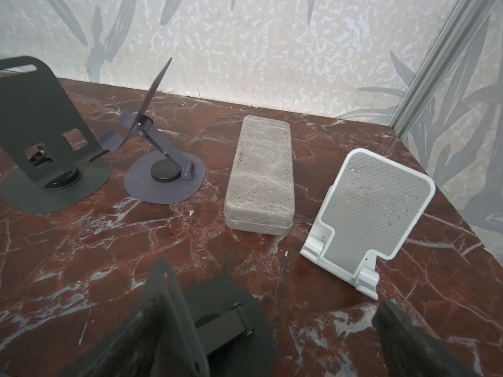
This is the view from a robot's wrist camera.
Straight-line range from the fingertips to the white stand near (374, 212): 120 mm.
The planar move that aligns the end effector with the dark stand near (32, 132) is 185 mm to the left and 48 mm up.
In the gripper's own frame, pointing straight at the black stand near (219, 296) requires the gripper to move down.
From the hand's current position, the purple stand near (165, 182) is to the left.
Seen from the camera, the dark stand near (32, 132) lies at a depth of 169 mm.
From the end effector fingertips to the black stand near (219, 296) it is 90 mm.
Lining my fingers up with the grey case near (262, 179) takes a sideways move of 5 mm to the left.
